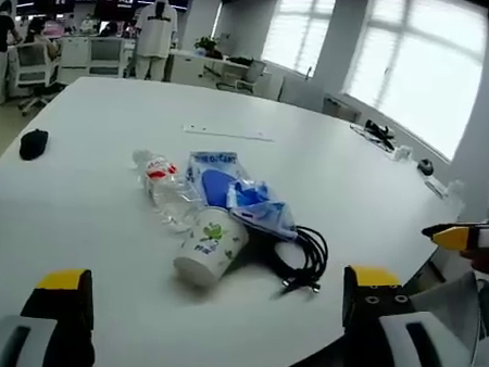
I'm curious how wide the white paper cup near (214, 242) is. (in centimeters) Roughly is fine. Say it as you would aloud.
six centimetres
Tell me which of the white paper cup near (214, 242) and the mouse near (33, 142) is more distant from the lens.
the mouse
Find the depth of the bottle near (175, 199). (in centimeters) Roughly is fine. Say it as you would aloud.
thirty-one centimetres
